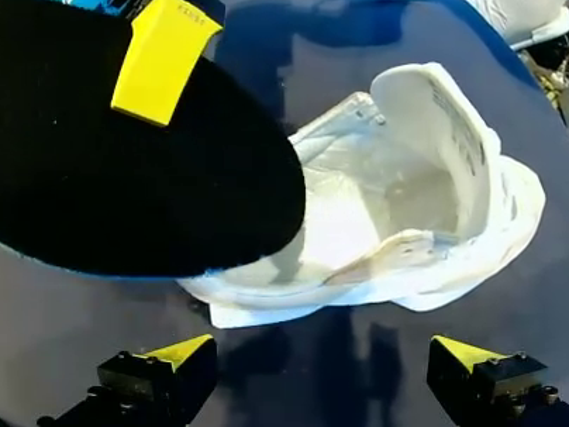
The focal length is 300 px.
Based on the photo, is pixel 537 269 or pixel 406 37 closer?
pixel 537 269

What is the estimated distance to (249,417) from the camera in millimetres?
181

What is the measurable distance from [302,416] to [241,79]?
0.33 meters

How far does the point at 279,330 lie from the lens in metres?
0.21

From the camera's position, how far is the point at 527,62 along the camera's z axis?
1426 millimetres

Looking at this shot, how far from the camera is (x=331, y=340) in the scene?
7.90 inches

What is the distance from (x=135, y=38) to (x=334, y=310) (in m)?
0.20

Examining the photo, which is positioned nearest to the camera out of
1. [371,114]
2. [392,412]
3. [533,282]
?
[371,114]

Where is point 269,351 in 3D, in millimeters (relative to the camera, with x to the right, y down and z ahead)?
(-13, 100, 200)

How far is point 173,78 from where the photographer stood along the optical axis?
0.08 metres

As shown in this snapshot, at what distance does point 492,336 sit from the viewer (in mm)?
187

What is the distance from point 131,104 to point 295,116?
225 mm

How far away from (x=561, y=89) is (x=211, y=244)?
8.398 feet

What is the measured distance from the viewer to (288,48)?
0.33m

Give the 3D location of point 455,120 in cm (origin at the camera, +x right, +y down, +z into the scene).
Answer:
(6.3, -3.6, 9.4)

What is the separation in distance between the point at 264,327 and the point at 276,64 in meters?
0.28

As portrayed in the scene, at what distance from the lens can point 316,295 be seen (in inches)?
5.36

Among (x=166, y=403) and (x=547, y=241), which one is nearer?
(x=166, y=403)

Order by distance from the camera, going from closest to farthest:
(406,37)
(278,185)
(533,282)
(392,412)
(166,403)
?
(166,403) → (278,185) → (392,412) → (533,282) → (406,37)

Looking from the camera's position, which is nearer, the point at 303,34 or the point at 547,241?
the point at 547,241

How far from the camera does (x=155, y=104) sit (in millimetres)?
80

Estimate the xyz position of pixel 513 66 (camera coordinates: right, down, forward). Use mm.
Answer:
(342, -237, 318)

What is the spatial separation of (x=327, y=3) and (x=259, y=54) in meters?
0.17
